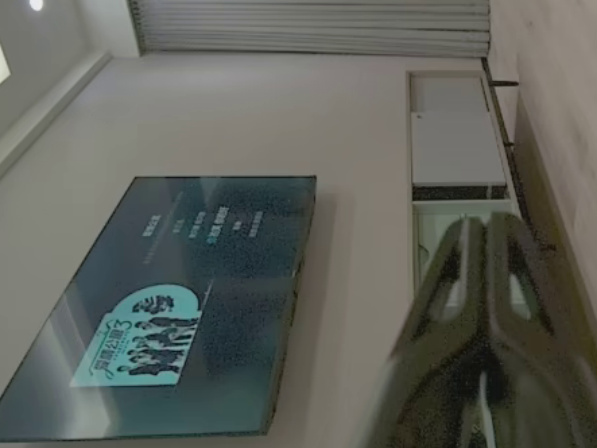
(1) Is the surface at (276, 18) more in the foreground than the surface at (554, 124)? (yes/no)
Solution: no
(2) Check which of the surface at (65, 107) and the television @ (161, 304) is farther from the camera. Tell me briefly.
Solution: Farther: the surface at (65, 107)
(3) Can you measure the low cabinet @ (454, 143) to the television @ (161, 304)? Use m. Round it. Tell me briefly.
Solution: About 1.1 m, straight-line.
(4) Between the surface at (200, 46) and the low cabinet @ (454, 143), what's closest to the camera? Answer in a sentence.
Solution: I'd say the low cabinet @ (454, 143).
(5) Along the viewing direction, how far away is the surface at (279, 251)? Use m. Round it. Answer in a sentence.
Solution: It's roughly 2.4 m from the lens.
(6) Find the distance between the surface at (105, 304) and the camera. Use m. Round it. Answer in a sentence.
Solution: I'd say 2.3 m.
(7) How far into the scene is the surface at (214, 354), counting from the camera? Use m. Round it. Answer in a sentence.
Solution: That's 2.1 m.
